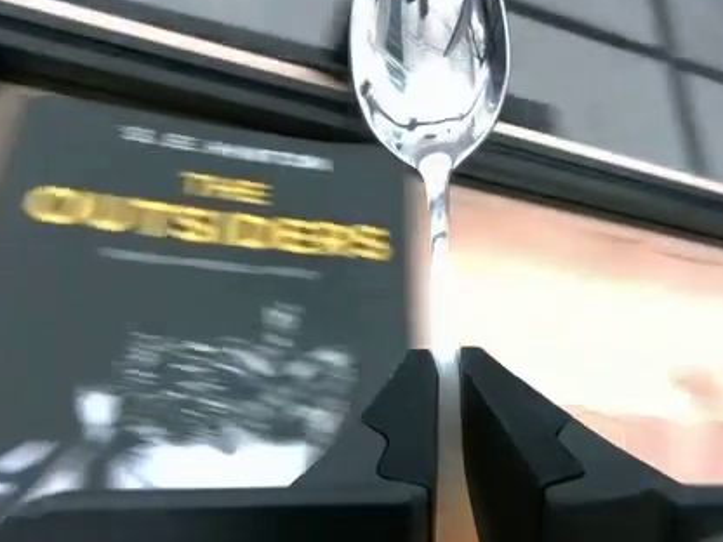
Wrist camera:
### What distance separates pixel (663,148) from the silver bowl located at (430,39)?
1.720 metres

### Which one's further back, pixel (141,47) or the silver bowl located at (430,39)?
pixel (141,47)

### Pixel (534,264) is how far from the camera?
0.246 metres

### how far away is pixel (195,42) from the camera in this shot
0.224 metres

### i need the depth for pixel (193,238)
0.190 metres

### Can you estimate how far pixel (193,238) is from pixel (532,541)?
0.155 metres

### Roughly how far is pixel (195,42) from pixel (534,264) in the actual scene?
0.167 metres

